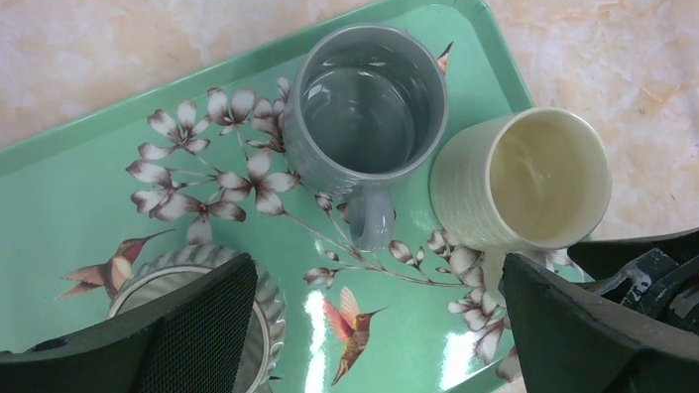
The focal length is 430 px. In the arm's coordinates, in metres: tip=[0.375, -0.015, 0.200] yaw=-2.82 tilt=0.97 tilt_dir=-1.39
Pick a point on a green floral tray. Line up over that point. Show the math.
Green floral tray: pixel (58, 214)
Where the gripper would land: (332, 256)
Gap right in the picture ≈ -0.185 m
Gap up in the picture ≈ 0.028 m
Picture right, in the arm's axes = (cos(yaw), sin(yaw)) = (cos(-2.82), sin(-2.82)) = (-0.949, -0.316)
Picture up, in the arm's axes = (-sin(yaw), cos(yaw)) = (0.316, -0.949)
Move = gap right * picture right + gap up * picture up = -0.185 * (-0.949, -0.316) + 0.028 * (0.316, -0.949) = (0.184, 0.032) m
New position = tip + move = (0.375, -0.015) + (0.184, 0.032) = (0.559, 0.017) m
Length of the move = sqrt(0.184^2 + 0.032^2) = 0.187 m
Already lined up (within 0.02 m)? 0.187 >= 0.02, so no
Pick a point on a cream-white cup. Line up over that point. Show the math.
Cream-white cup: pixel (522, 174)
Where the gripper would land: (332, 256)
Gap right in the picture ≈ 0.153 m
Gap up in the picture ≈ 0.066 m
Picture right, in the arm's axes = (cos(yaw), sin(yaw)) = (cos(-2.82), sin(-2.82)) = (-0.949, -0.316)
Picture up, in the arm's axes = (-sin(yaw), cos(yaw)) = (0.316, -0.949)
Move = gap right * picture right + gap up * picture up = 0.153 * (-0.949, -0.316) + 0.066 * (0.316, -0.949) = (-0.124, -0.111) m
New position = tip + move = (0.375, -0.015) + (-0.124, -0.111) = (0.251, -0.126) m
Length of the move = sqrt((-0.124)^2 + (-0.111)^2) = 0.166 m
Already lined up (within 0.02 m)? 0.166 >= 0.02, so no
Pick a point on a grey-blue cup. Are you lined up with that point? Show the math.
Grey-blue cup: pixel (367, 104)
Where the gripper would land: (332, 256)
Gap right in the picture ≈ 0.024 m
Gap up in the picture ≈ 0.114 m
Picture right, in the arm's axes = (cos(yaw), sin(yaw)) = (cos(-2.82), sin(-2.82)) = (-0.949, -0.316)
Picture up, in the arm's axes = (-sin(yaw), cos(yaw)) = (0.316, -0.949)
Move = gap right * picture right + gap up * picture up = 0.024 * (-0.949, -0.316) + 0.114 * (0.316, -0.949) = (0.013, -0.116) m
New position = tip + move = (0.375, -0.015) + (0.013, -0.116) = (0.388, -0.131) m
Length of the move = sqrt(0.013^2 + (-0.116)^2) = 0.117 m
Lined up (within 0.02 m)? 0.117 >= 0.02, so no
